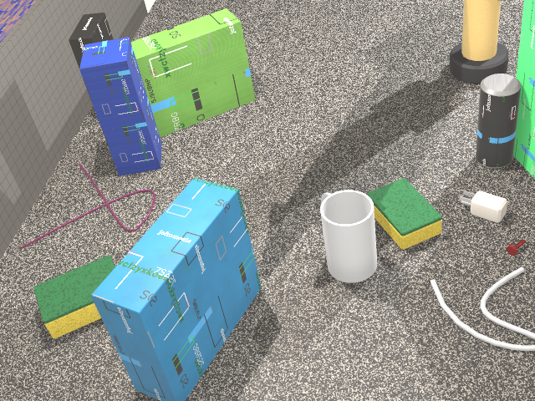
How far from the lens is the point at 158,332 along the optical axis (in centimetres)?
71.8

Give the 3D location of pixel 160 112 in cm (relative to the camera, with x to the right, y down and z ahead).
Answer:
(-18.2, -14.9, 117.6)

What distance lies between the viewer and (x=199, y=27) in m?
1.151

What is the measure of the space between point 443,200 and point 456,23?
51.0cm

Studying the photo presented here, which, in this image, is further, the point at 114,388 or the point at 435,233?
the point at 435,233

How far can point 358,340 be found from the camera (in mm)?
830

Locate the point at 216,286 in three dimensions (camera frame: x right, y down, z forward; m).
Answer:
(-0.059, 0.099, 0.806)

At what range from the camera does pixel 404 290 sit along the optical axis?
87.6 centimetres

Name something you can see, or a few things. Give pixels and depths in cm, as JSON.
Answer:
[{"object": "box", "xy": [195, 70], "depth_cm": 116.1}]

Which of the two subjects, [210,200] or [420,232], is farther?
[420,232]

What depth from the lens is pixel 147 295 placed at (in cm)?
69.6

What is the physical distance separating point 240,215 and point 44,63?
30.02 inches

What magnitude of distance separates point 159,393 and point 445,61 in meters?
0.796

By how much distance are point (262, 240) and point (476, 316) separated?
0.307 meters

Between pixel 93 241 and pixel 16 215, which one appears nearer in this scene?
pixel 93 241

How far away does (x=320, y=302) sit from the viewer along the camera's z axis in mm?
881

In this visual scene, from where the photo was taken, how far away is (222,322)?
2.753 feet

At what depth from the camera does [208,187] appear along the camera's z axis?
809 mm
